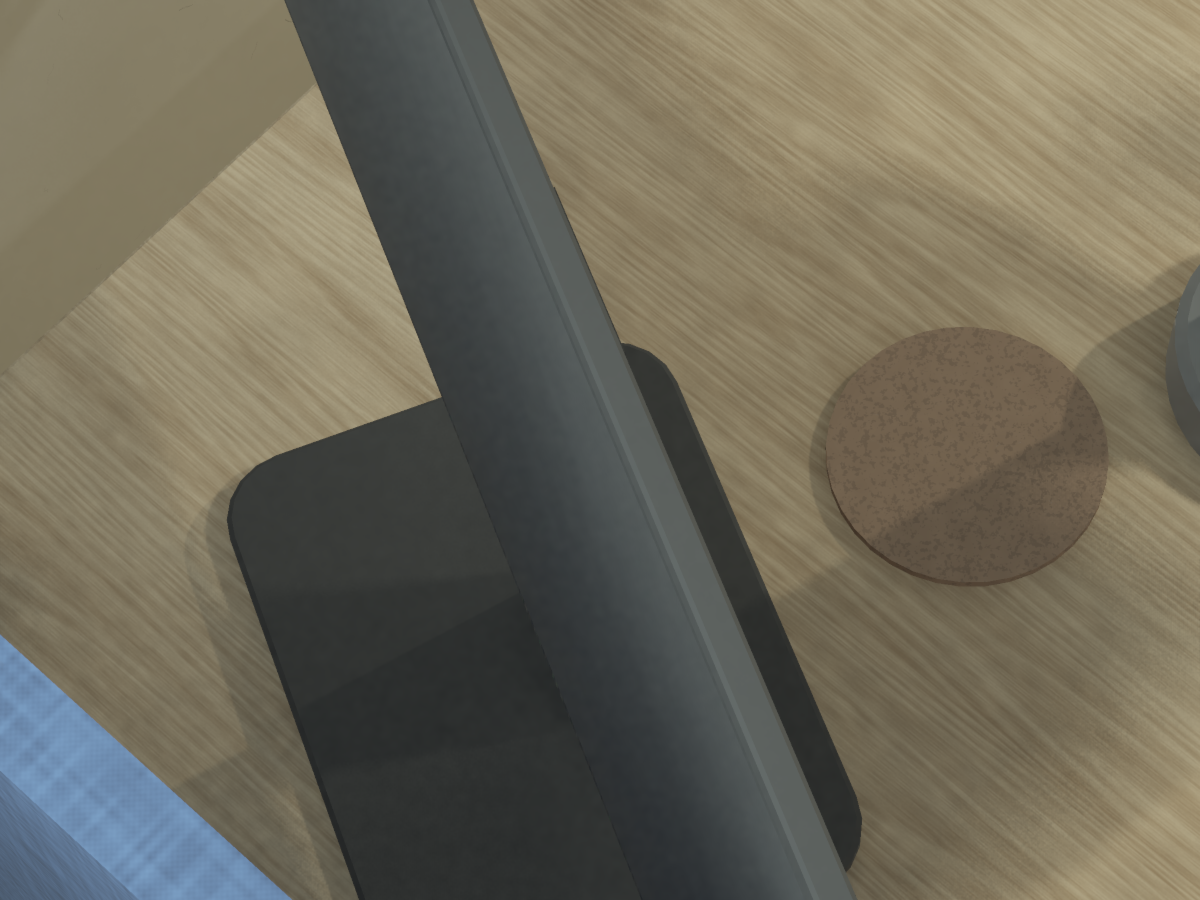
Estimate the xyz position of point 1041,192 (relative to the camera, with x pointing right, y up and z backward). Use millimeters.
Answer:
(164, 96, -1219)

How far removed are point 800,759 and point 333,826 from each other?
161mm

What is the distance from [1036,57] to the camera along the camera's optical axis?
1.244 m

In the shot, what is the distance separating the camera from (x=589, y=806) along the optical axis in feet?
3.654

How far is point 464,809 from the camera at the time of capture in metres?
1.115

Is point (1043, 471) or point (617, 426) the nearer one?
point (617, 426)

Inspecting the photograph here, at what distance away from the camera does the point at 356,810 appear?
1116 millimetres

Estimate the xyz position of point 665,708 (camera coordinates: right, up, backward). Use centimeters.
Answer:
(1.5, -6.0, -76.6)

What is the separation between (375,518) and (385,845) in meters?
0.121

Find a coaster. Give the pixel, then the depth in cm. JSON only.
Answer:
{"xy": [966, 456], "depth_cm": 117.0}

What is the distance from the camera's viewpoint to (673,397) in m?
1.178

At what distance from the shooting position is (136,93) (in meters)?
1.356

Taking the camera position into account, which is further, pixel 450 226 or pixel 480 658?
pixel 480 658

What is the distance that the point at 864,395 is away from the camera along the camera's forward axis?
1182 mm

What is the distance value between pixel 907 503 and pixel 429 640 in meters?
0.177

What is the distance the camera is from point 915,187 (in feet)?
4.008

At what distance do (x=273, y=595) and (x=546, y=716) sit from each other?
107mm

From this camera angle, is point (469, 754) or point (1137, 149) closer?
point (469, 754)
